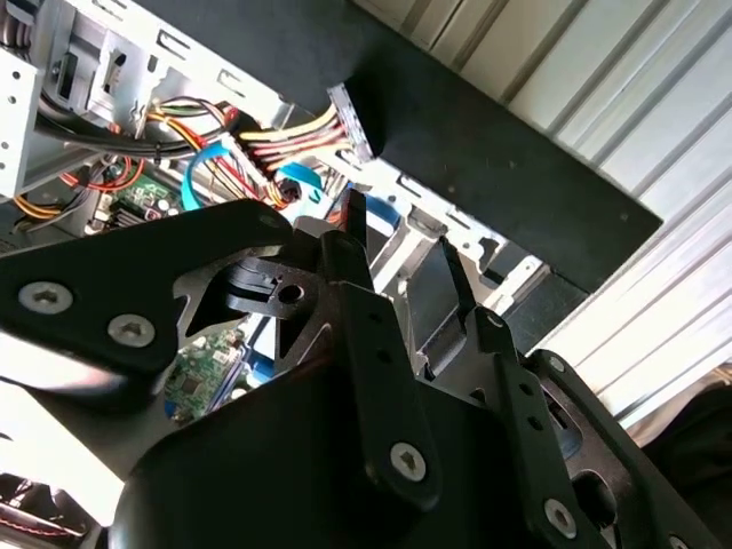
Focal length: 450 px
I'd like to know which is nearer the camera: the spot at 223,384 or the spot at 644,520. spot at 644,520
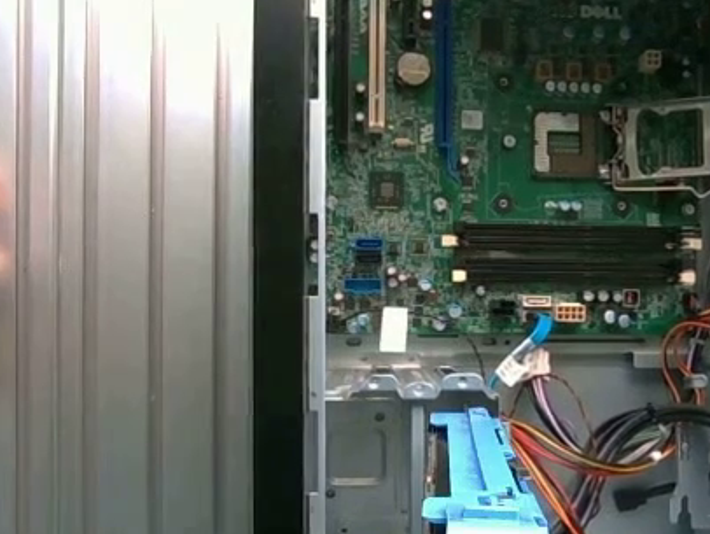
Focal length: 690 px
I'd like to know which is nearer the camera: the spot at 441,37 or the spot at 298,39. spot at 298,39
